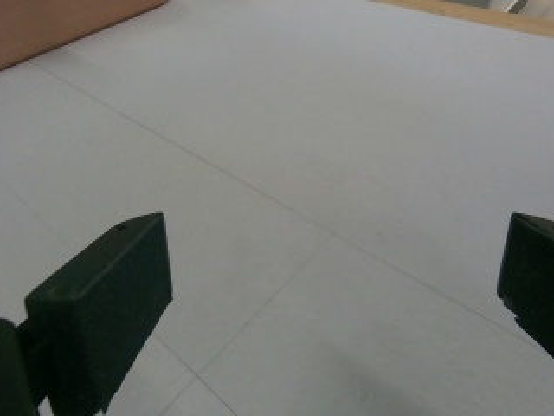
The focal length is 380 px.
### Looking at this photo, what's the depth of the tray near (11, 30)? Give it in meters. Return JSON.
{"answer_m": 0.356}

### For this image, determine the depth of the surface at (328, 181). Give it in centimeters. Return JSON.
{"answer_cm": 22.4}

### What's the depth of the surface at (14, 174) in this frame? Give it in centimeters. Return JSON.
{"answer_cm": 25.8}

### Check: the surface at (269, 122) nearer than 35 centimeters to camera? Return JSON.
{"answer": true}

